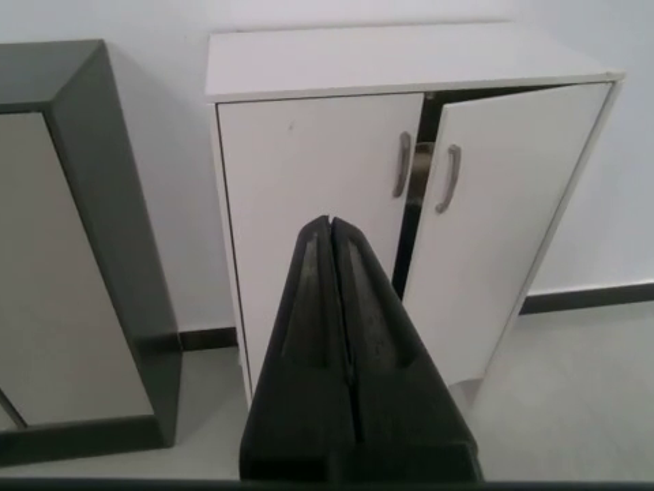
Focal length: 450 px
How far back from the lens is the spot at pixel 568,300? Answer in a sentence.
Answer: The distance from the camera to the spot at pixel 568,300 is 124.3 cm.
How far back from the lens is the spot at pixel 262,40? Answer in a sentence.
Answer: The distance from the camera to the spot at pixel 262,40 is 64.4 cm.
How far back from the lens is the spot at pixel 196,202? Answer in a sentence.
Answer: The distance from the camera to the spot at pixel 196,202 is 84.4 cm.
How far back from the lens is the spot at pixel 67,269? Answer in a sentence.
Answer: The distance from the camera to the spot at pixel 67,269 is 56.9 cm.
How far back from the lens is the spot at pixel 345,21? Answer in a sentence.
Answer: The distance from the camera to the spot at pixel 345,21 is 70.2 cm.
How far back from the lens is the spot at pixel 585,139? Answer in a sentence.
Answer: The distance from the camera to the spot at pixel 585,139 is 59.3 cm.
